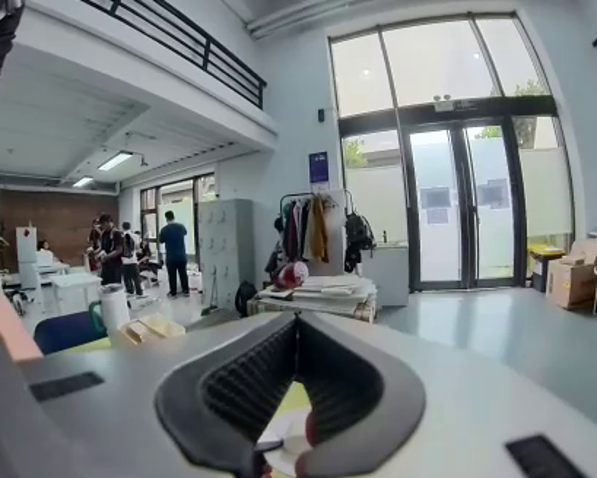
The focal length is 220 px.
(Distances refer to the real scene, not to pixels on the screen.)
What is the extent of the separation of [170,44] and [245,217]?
105.23 inches

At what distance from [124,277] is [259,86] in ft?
14.747

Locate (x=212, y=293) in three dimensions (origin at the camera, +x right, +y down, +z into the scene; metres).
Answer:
(-1.449, 0.935, 3.604)

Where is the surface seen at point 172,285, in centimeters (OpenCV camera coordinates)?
(-250.5, 98.6, 410.5)

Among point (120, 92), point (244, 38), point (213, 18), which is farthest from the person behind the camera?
point (244, 38)

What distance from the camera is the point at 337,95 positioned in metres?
3.200

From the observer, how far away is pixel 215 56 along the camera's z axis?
232.4cm

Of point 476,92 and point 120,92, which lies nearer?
point 120,92

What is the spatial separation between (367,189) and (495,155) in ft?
6.539

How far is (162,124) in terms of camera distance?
266.6cm

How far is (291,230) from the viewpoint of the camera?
2.917 m

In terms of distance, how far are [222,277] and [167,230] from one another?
5.411 feet

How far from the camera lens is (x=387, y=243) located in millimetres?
2922

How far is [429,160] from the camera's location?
277.3cm

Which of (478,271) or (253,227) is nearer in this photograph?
(478,271)

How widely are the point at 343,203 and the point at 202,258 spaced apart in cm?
257.3

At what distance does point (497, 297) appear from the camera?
2255 mm

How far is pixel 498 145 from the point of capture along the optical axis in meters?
2.306

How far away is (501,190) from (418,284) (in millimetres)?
1811

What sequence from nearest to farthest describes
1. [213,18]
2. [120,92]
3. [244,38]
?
1. [120,92]
2. [213,18]
3. [244,38]

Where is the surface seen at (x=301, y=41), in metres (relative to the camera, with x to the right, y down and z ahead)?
(0.045, -3.533, 3.045)

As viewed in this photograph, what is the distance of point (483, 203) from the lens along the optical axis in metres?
2.520
